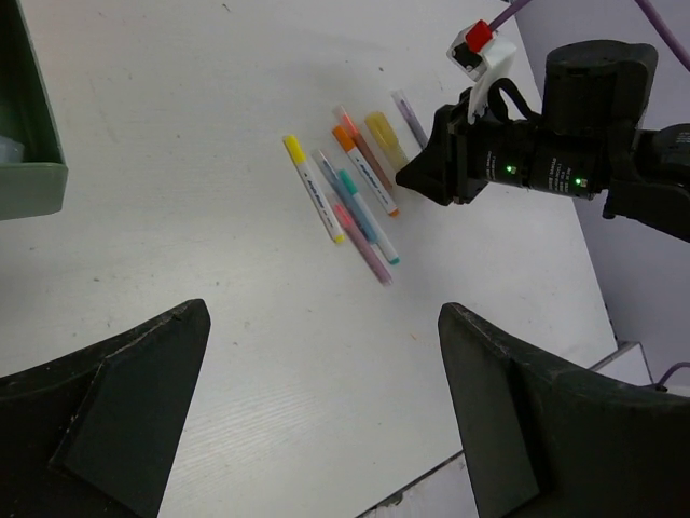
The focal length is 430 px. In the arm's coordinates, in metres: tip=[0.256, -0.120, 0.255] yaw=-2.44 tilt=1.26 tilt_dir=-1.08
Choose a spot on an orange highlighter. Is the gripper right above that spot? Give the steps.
Orange highlighter: pixel (339, 112)
Where the gripper would land: (168, 358)
Gap right in the image ≈ 0.152 m
Gap up in the image ≈ 0.287 m
Image right, in the arm's axes = (cos(yaw), sin(yaw)) = (cos(-2.44), sin(-2.44)) = (-0.764, -0.645)
Image up, in the arm's axes = (-sin(yaw), cos(yaw)) = (0.645, -0.764)
Move = gap right * image right + gap up * image up = 0.152 * (-0.764, -0.645) + 0.287 * (0.645, -0.764) = (0.069, -0.317) m
New position = tip + move = (0.256, -0.120) + (0.069, -0.317) = (0.325, -0.437) m
Distance to move = sqrt(0.069^2 + (-0.317)^2) = 0.324 m
Lined up (within 0.02 m)? 0.324 >= 0.02, so no
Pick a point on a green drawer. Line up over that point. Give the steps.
Green drawer: pixel (32, 183)
Where the gripper would land: (168, 358)
Gap right in the image ≈ -0.094 m
Gap up in the image ≈ 0.041 m
Image right, in the arm's axes = (cos(yaw), sin(yaw)) = (cos(-2.44), sin(-2.44)) = (-0.764, -0.645)
Image up, in the arm's axes = (-sin(yaw), cos(yaw)) = (0.645, -0.764)
Move = gap right * image right + gap up * image up = -0.094 * (-0.764, -0.645) + 0.041 * (0.645, -0.764) = (0.098, 0.029) m
New position = tip + move = (0.256, -0.120) + (0.098, 0.029) = (0.354, -0.091) m
Distance to move = sqrt(0.098^2 + 0.029^2) = 0.102 m
Lined up to begin with (within 0.02 m)? 0.102 >= 0.02, so no
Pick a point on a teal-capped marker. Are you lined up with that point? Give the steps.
Teal-capped marker: pixel (391, 256)
Where the gripper would land: (168, 358)
Gap right in the image ≈ 0.226 m
Gap up in the image ≈ 0.126 m
Image right, in the arm's axes = (cos(yaw), sin(yaw)) = (cos(-2.44), sin(-2.44)) = (-0.764, -0.645)
Image up, in the arm's axes = (-sin(yaw), cos(yaw)) = (0.645, -0.764)
Move = gap right * image right + gap up * image up = 0.226 * (-0.764, -0.645) + 0.126 * (0.645, -0.764) = (-0.091, -0.242) m
New position = tip + move = (0.256, -0.120) + (-0.091, -0.242) = (0.165, -0.362) m
Distance to move = sqrt((-0.091)^2 + (-0.242)^2) = 0.259 m
Lined up (within 0.02 m)? 0.259 >= 0.02, so no
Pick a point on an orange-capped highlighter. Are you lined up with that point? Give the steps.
Orange-capped highlighter: pixel (341, 135)
Where the gripper would land: (168, 358)
Gap right in the image ≈ 0.152 m
Gap up in the image ≈ 0.255 m
Image right, in the arm's axes = (cos(yaw), sin(yaw)) = (cos(-2.44), sin(-2.44)) = (-0.764, -0.645)
Image up, in the arm's axes = (-sin(yaw), cos(yaw)) = (0.645, -0.764)
Move = gap right * image right + gap up * image up = 0.152 * (-0.764, -0.645) + 0.255 * (0.645, -0.764) = (0.048, -0.293) m
New position = tip + move = (0.256, -0.120) + (0.048, -0.293) = (0.304, -0.413) m
Distance to move = sqrt(0.048^2 + (-0.293)^2) = 0.297 m
Lined up (within 0.02 m)? 0.297 >= 0.02, so no
